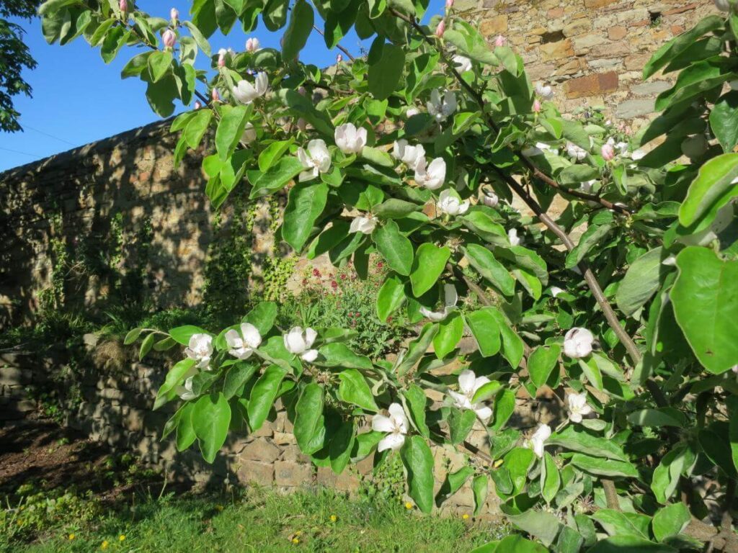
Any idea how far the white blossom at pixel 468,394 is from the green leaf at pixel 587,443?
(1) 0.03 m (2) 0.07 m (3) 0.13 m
3
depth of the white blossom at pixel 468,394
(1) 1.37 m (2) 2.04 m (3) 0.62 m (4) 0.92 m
4
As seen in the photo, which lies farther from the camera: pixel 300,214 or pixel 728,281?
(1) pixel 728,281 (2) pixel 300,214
2
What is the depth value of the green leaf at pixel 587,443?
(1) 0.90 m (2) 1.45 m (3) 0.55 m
1
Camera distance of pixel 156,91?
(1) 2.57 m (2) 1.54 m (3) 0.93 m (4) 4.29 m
3
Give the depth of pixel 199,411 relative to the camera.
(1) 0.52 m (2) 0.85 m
2
